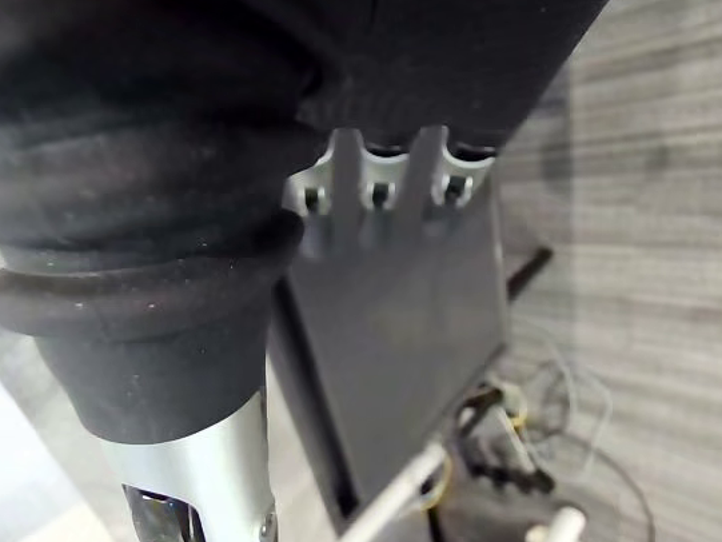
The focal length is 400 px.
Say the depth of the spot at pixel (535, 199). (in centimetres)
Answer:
70.8 centimetres.
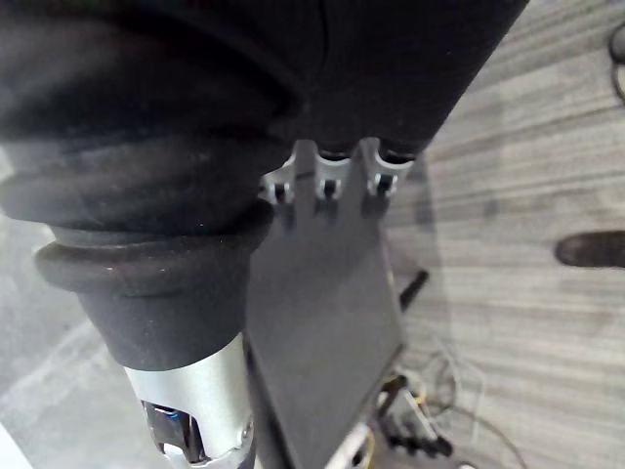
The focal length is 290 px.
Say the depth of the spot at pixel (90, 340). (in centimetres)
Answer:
19.8 centimetres.
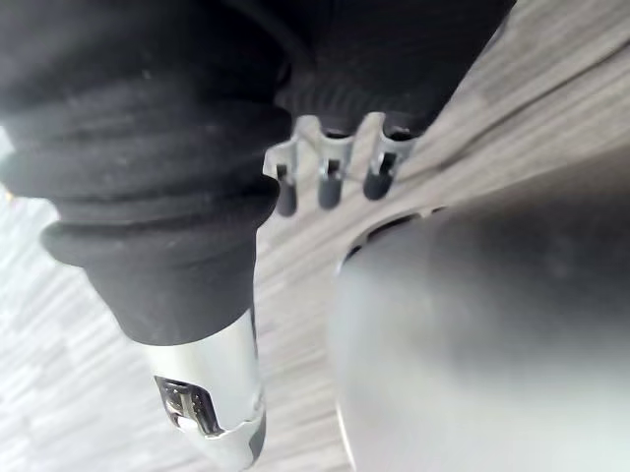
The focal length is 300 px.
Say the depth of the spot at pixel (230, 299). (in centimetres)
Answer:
6.9 centimetres.
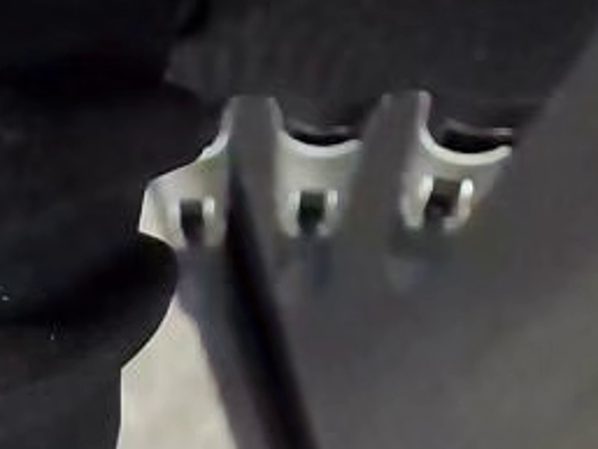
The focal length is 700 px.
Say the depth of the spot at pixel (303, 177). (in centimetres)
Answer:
15.0 centimetres.
